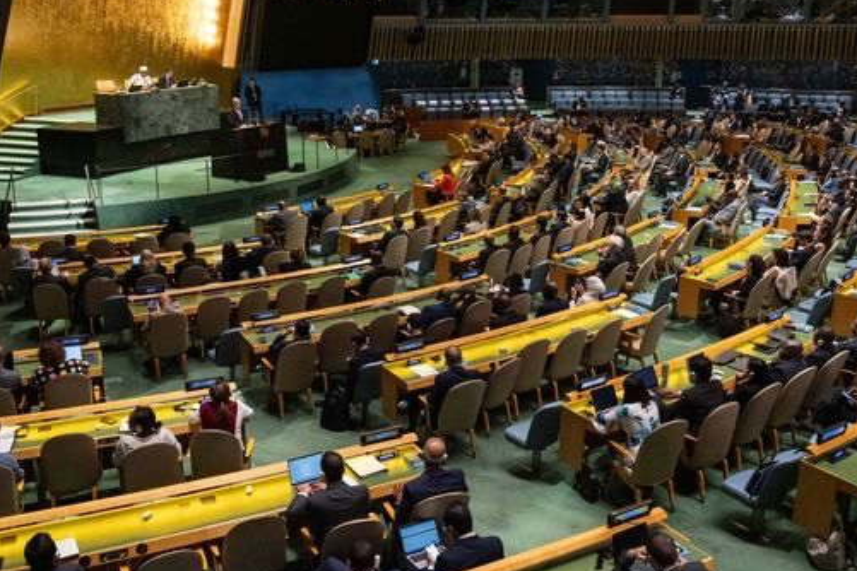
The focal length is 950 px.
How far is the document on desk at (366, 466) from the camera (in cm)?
703.9
